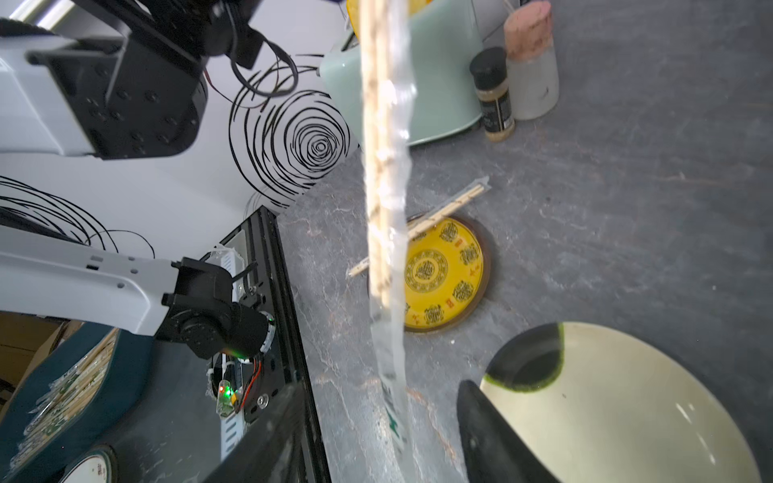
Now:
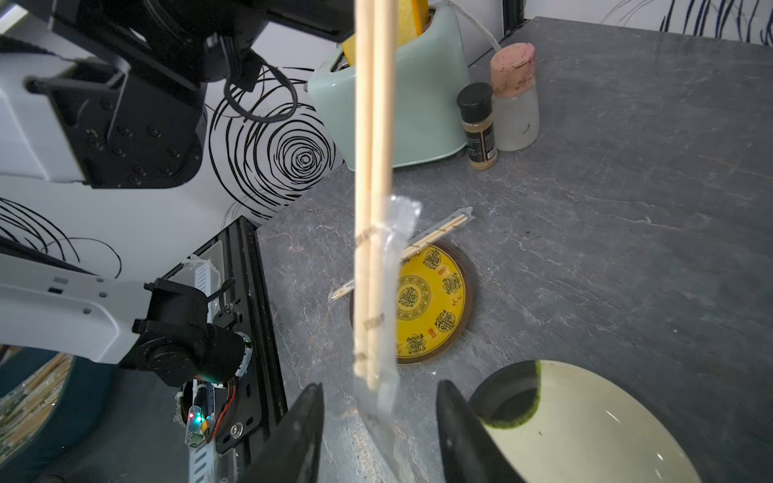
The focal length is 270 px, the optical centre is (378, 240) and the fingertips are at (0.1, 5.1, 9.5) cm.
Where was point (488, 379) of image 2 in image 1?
[508, 343]
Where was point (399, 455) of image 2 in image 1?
[419, 420]
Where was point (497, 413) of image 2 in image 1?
[518, 377]
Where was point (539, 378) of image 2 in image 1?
[563, 340]
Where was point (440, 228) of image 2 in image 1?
[455, 199]
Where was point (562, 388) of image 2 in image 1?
[588, 349]
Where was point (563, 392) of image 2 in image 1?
[589, 353]
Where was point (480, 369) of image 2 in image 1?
[499, 336]
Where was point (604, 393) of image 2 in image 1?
[634, 353]
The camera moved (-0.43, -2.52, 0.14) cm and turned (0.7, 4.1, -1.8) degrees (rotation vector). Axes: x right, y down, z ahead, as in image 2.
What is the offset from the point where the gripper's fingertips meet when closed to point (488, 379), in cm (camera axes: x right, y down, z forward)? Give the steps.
In image 1: (508, 343)
Lens distortion: small, but non-square pixels can throw off triangulation
Depth ≈ 24.1 cm
Right of the camera ≈ 9.8 cm
Down from the camera ≈ 11.6 cm
From the fingertips = (right, down, depth) − fingertips = (9.8, 11.6, 24.1) − (0.1, 5.1, 9.5) = (9.7, 6.5, 14.6) cm
Between the fingers? no
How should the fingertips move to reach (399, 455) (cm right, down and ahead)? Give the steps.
In image 1: (419, 420)
Lens distortion: small, but non-square pixels can throw off triangulation
Depth ≈ 24.7 cm
Right of the camera ≈ 2.0 cm
Down from the camera ≈ 18.3 cm
From the fingertips = (right, down, depth) − fingertips = (2.0, 18.3, 24.7) − (0.1, 5.1, 9.5) = (1.9, 13.2, 15.2) cm
Between the fingers? no
